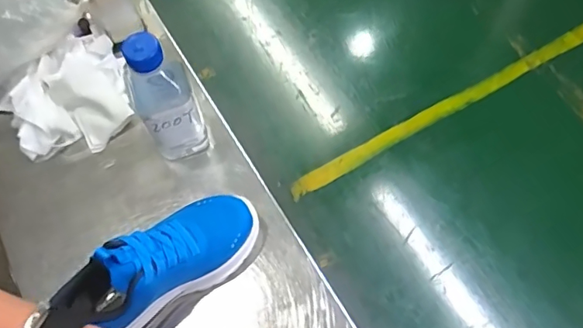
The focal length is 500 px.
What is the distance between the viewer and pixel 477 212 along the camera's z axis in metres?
0.55

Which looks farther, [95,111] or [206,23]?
[206,23]

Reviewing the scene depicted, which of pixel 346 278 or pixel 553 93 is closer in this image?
pixel 346 278

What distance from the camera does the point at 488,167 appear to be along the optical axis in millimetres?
563

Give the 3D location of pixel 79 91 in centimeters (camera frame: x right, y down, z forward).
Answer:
(-24.0, -8.2, 56.6)

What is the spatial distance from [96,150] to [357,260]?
31.2 cm

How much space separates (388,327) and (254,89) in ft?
1.03

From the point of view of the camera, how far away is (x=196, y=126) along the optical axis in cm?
51.6

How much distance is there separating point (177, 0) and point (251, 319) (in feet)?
1.48

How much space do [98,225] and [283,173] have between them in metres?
0.21

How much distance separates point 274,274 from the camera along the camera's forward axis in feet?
1.64

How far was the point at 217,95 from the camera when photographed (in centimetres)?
62.4

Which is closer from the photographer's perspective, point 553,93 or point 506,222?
point 506,222

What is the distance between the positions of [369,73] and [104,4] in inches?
13.02

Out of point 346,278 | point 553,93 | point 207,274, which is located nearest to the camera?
point 207,274

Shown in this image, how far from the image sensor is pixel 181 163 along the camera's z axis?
550 mm

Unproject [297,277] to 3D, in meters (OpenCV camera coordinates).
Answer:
(0.006, 0.112, 0.499)

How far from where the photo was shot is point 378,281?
0.52 m

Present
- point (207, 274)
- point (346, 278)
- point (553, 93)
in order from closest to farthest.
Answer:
point (207, 274) < point (346, 278) < point (553, 93)

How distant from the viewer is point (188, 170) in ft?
1.80

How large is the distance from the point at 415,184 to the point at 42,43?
0.45 meters

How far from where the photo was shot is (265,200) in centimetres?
53.0

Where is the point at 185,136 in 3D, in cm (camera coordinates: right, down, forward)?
(-10.9, -2.8, 51.5)
